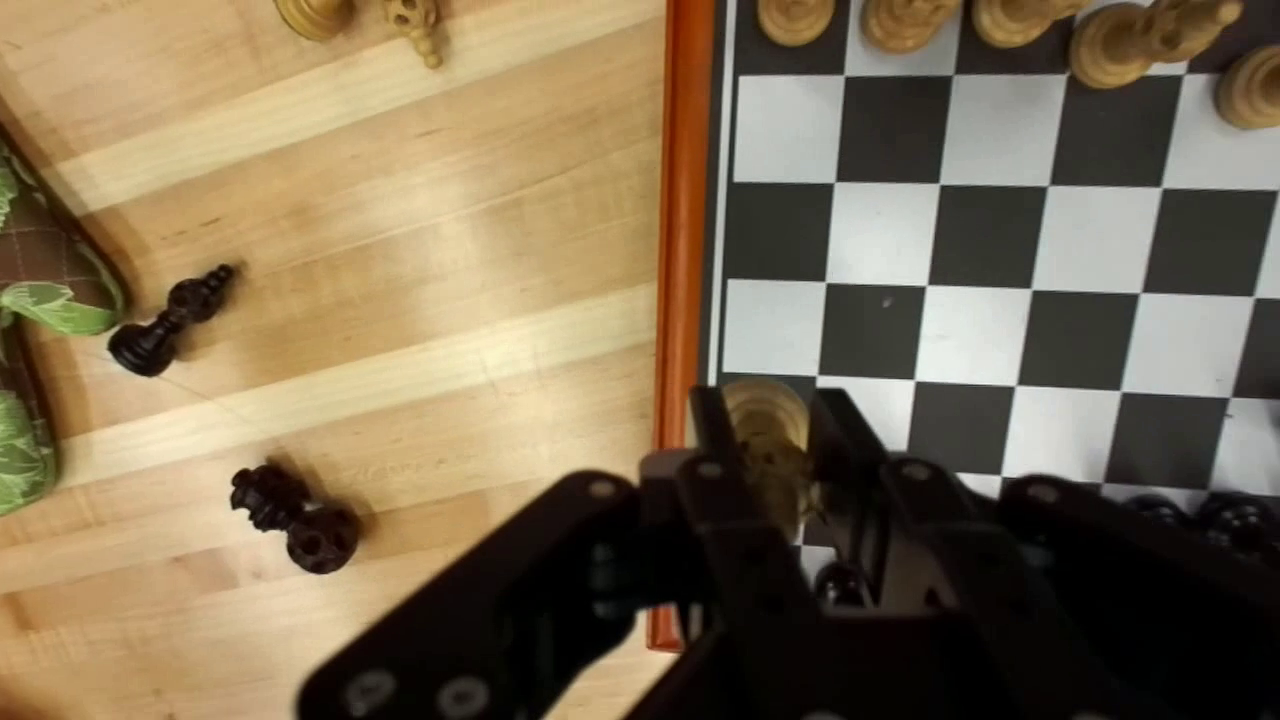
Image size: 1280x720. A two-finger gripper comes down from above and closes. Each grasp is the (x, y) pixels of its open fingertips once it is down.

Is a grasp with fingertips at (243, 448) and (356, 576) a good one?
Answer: Yes

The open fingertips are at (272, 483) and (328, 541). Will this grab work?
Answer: No

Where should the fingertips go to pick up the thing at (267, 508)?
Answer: [[275, 540], [327, 468]]

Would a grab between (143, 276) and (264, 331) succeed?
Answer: Yes

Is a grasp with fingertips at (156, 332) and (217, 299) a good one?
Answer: No

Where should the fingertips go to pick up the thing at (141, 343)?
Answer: [[165, 276], [221, 344]]

